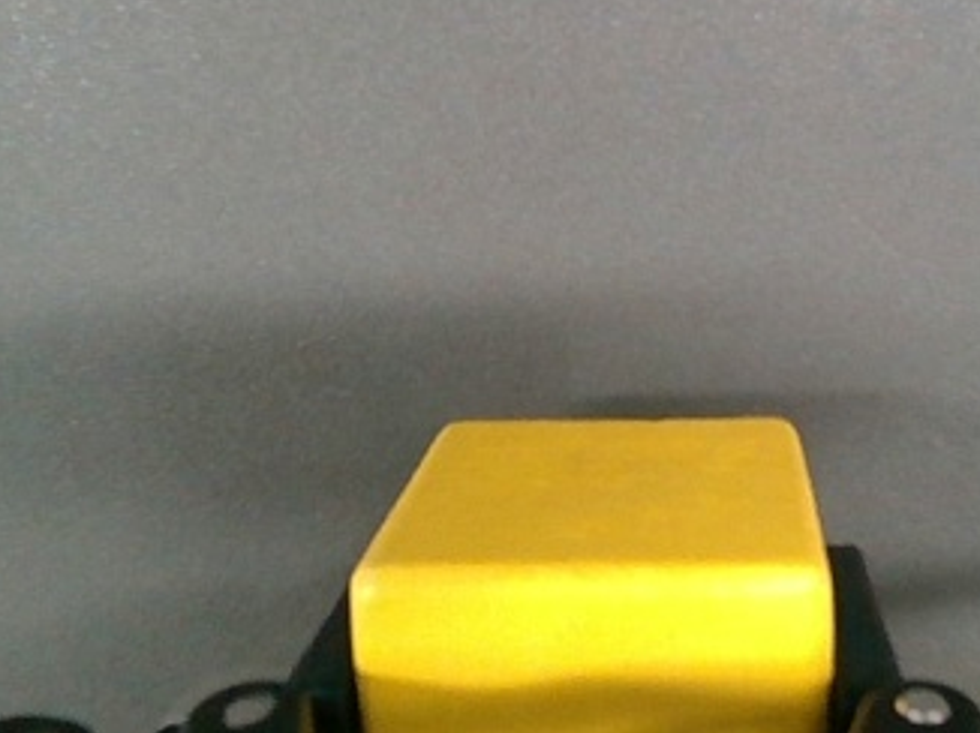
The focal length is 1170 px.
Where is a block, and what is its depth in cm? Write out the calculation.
Location: (596, 602)
Edges: (356, 672), (834, 672)
Size in pixels = 834 - 356 = 478 px
True size: about 4.9 cm
Depth = focal length * true size / size in pixels = 1170 * 4.9 / 478 = 12.0 cm
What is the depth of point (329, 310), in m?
0.18
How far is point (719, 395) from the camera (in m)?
0.19
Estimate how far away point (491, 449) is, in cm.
15.2
